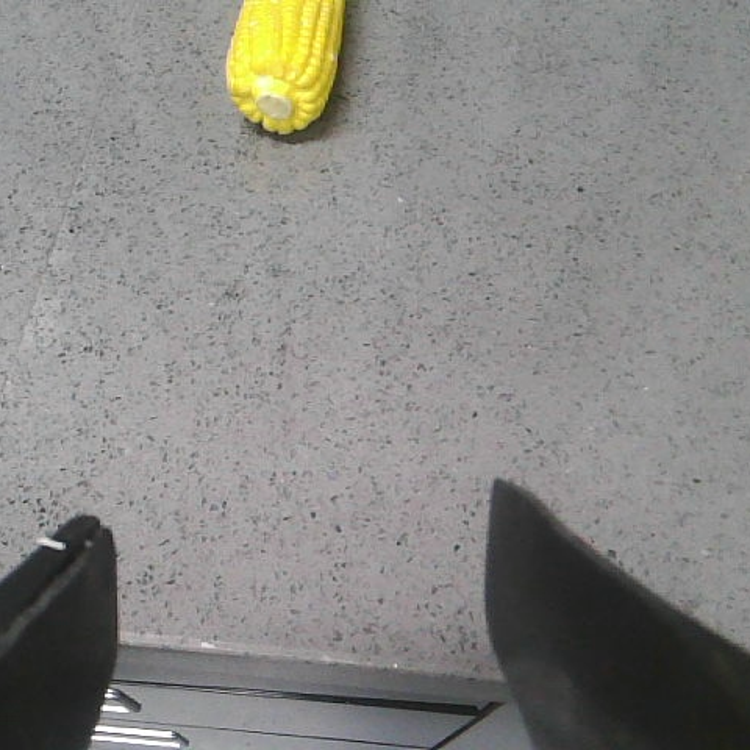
### Gripper pointing at the corn near (286,39) with under 34 millimeters of offset from its axis? (Y/N)
N

### How much distance separates the camera from the corn near (286,39)?
358 millimeters

